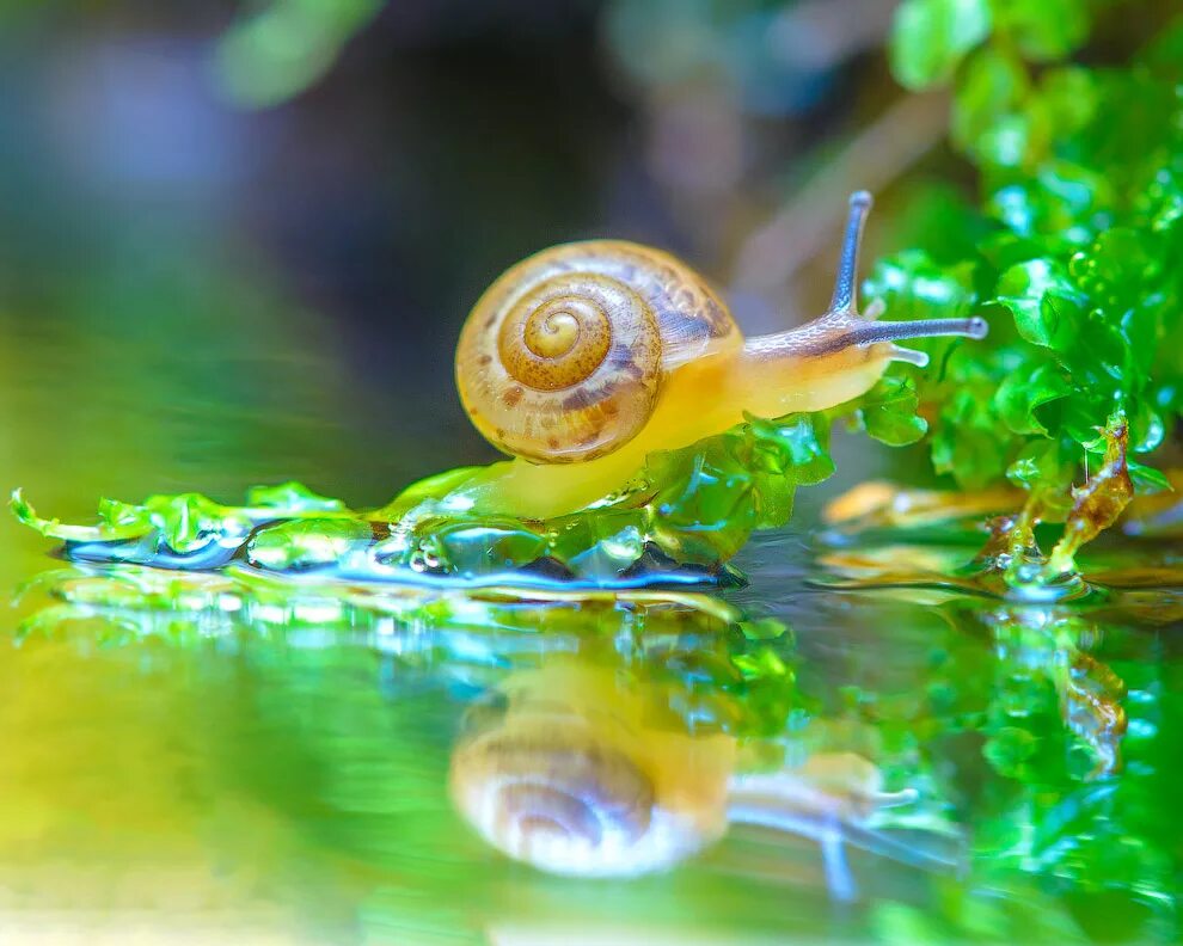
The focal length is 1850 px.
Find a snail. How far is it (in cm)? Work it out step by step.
Location: (645, 367)
Opposite edges: (463, 399), (982, 320)
Apparent size = √((982 − 463)² + (399 − 320)²) = 525 px
Actual size ≈ 2.2 cm
Depth = focal length × actual size ÷ apparent size = 1850 × 2.2 ÷ 525 = 7.8 cm
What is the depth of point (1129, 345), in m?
0.075
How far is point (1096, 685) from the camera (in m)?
0.063
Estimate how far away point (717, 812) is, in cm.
5.4
